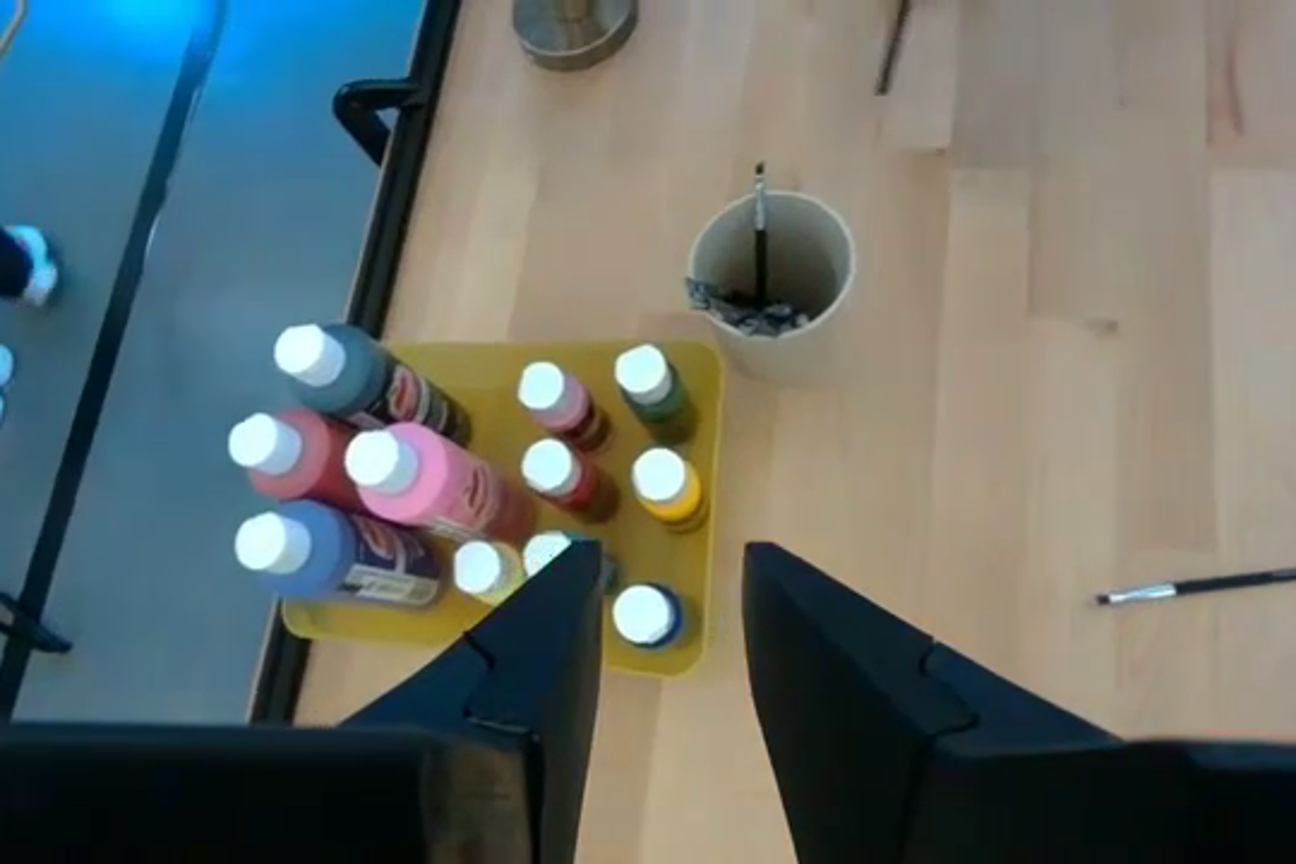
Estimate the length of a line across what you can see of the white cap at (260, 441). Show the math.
Physical size ≈ 3.4 cm
Endpoints: (230, 434), (300, 452)
Apparent size = √((300 − 230)² + (452 − 434)²) = 72 px
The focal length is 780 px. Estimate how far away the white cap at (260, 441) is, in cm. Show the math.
Depth = focal length × physical size ÷ apparent size = 780 × 3.4 ÷ 72 = 36.8 cm
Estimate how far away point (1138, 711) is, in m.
0.396
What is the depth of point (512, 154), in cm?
59.0
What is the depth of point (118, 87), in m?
2.022
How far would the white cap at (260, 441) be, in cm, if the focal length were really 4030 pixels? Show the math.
Depth = focal length × physical size ÷ apparent size = 4030 × 3.4 ÷ 72 = 190.3 cm
